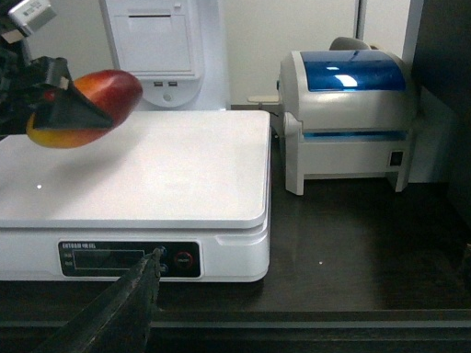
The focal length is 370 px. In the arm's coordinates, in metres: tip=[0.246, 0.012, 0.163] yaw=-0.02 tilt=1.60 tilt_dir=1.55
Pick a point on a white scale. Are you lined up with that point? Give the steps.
White scale: pixel (56, 226)
Going straight down, the gripper lands: below the picture
Offset right in the picture ≈ -0.206 m
Offset up in the picture ≈ 0.193 m
Picture right, in the arm's axes = (cos(yaw), sin(yaw)) = (cos(-0.02), sin(-0.02)) = (1.000, -0.020)
Picture up, in the arm's axes = (-sin(yaw), cos(yaw)) = (0.020, 1.000)
Move = offset right · picture right + offset up · picture up = -0.206 · (1.000, -0.020) + 0.193 · (0.020, 1.000) = (-0.202, 0.197) m
New position = tip + move = (0.246, 0.012) + (-0.202, 0.197) = (0.044, 0.209) m
Distance to move = √((-0.202)² + 0.197²) = 0.282 m
Lined up (within 0.02 m)? 0.282 ≥ 0.02, so no
